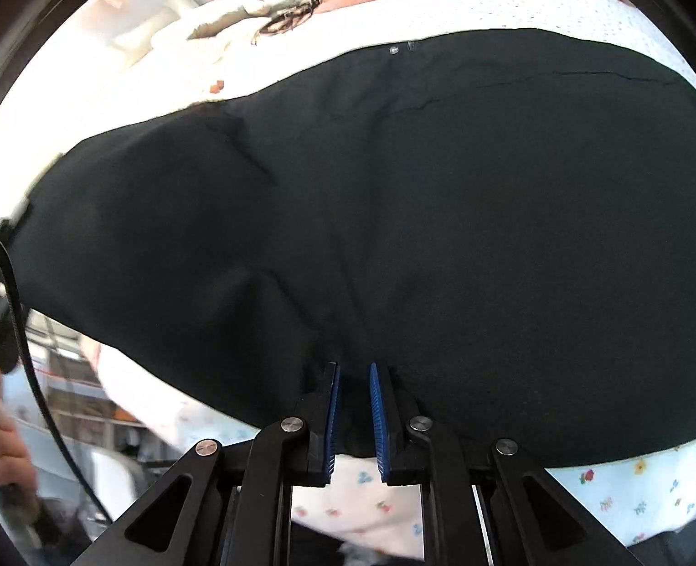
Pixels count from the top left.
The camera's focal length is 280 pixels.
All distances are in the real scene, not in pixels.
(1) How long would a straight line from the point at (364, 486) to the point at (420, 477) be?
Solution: 8.8 centimetres.
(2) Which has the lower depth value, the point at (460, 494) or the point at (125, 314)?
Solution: The point at (460, 494).
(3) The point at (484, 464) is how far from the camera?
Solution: 6.1 centimetres.
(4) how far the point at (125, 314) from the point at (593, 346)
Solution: 26.6 centimetres.
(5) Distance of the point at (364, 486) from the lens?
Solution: 12.6 centimetres.
